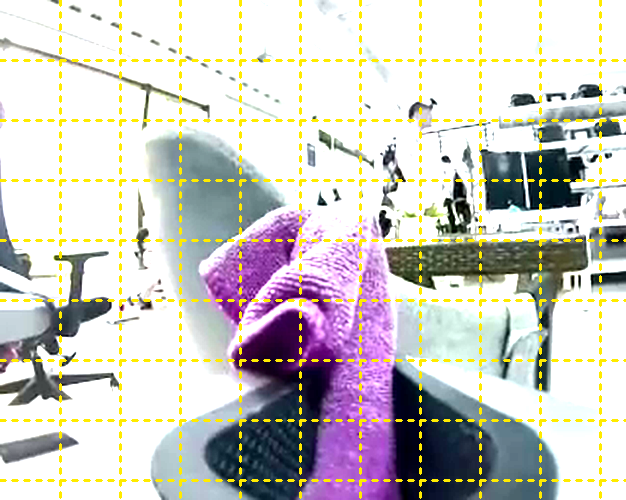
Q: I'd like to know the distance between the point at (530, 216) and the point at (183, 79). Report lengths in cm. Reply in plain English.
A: Roughly 414 cm.
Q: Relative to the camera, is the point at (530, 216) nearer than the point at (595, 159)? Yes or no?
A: Yes.
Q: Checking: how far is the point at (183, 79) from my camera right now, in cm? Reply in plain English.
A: Close to 337 cm.
